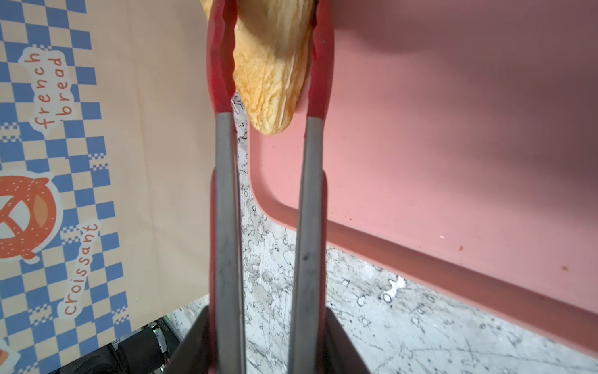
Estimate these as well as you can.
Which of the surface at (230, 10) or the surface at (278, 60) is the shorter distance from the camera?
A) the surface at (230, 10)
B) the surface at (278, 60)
A
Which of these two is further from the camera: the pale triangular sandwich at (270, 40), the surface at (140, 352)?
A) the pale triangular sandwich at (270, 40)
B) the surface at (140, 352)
B
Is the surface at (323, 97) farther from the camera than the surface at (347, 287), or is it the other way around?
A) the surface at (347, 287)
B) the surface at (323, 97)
A
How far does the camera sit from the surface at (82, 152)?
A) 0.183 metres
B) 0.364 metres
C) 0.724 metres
A
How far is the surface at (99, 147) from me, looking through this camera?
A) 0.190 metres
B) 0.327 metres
A
